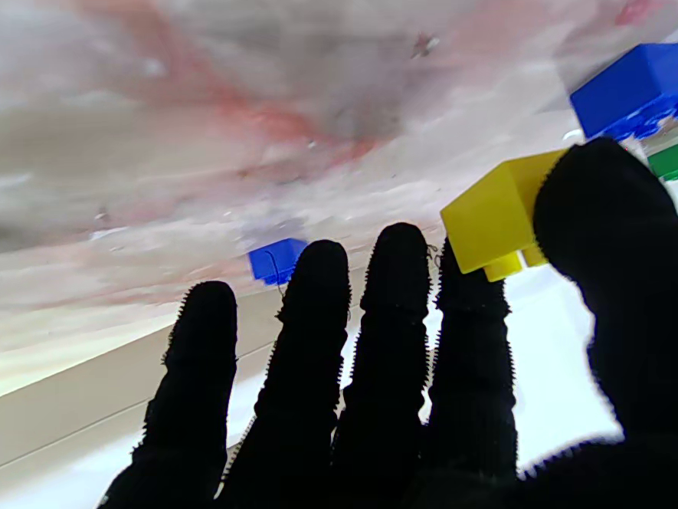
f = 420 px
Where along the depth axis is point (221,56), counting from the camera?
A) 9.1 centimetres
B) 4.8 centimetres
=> A)
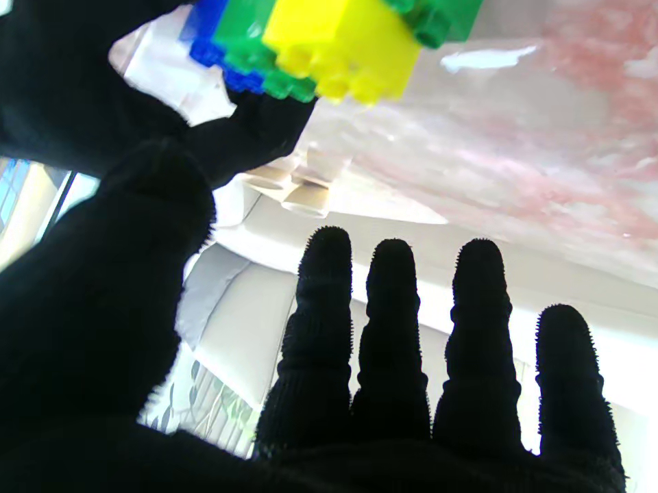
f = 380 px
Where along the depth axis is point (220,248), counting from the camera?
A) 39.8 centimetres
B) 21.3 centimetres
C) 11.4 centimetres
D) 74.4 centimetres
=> D)
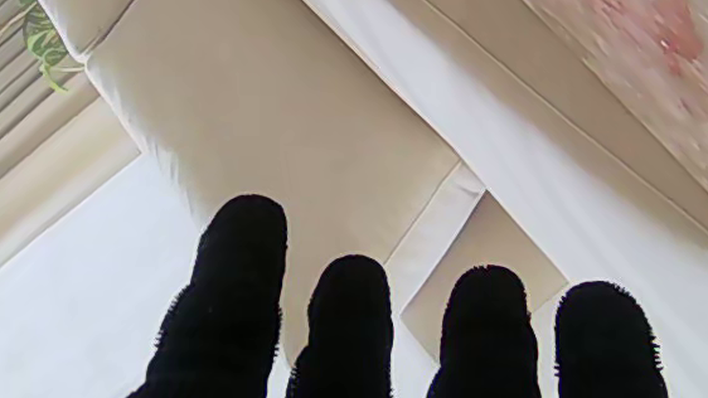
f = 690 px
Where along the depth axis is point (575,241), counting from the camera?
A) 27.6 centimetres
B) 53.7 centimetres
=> B)
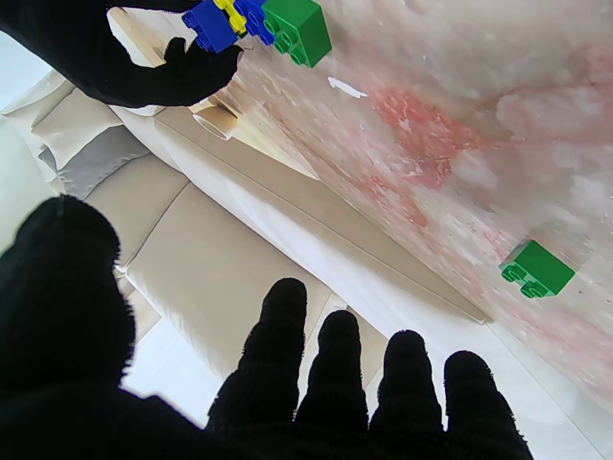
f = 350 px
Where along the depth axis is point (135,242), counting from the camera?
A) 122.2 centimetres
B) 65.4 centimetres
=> B)
